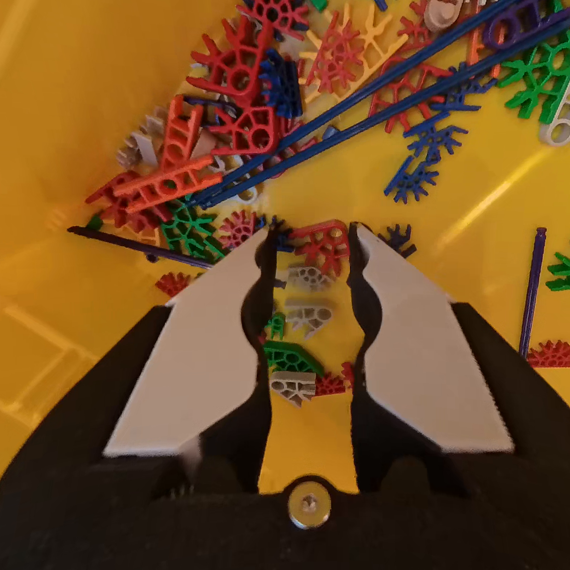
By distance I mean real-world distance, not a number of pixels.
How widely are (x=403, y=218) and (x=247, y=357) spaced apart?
0.095m

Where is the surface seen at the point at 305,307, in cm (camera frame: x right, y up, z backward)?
(1.1, -1.0, -17.0)

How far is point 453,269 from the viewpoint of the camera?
0.504ft

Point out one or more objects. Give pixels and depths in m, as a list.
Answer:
- yellow bin (22, 67): 0.076 m
- red corner connector (318, 243): 0.156 m

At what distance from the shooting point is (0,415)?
11.9 centimetres

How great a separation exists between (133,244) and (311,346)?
0.310ft

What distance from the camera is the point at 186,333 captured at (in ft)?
0.294

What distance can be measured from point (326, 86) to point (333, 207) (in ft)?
0.147

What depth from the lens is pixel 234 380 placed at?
0.253 ft

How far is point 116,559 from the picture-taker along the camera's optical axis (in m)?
0.050

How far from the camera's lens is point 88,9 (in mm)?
76

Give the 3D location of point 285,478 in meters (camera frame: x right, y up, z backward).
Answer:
(0.002, -0.087, -0.173)

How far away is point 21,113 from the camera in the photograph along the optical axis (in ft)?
0.282

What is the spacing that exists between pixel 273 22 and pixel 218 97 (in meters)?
0.031

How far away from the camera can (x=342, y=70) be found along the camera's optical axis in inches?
4.57

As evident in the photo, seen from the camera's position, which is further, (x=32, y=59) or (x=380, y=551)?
(x=32, y=59)
